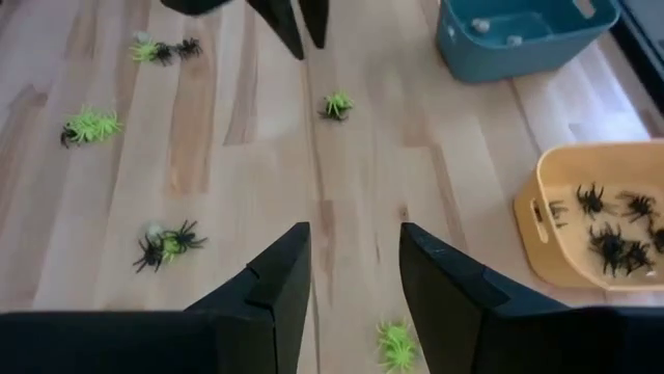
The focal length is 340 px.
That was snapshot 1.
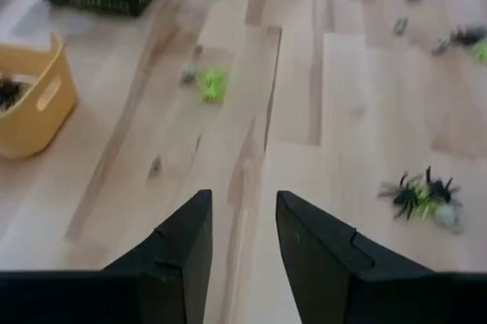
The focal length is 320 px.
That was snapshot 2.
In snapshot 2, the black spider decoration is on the left.
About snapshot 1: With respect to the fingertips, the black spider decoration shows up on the right side of the frame.
